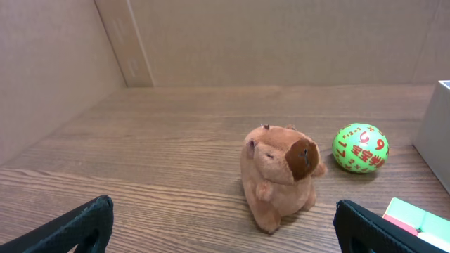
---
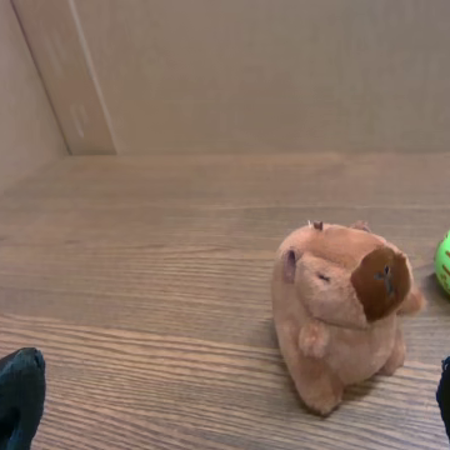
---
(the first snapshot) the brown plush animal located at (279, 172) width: 9.0 cm
